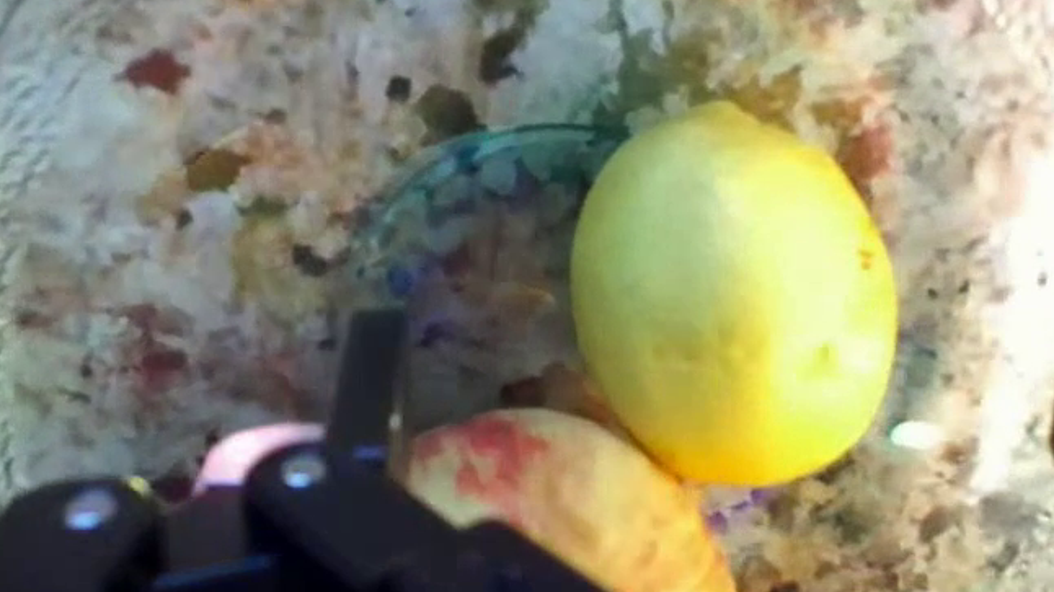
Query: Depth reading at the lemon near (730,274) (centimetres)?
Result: 19.6
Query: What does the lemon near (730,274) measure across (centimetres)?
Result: 5.5
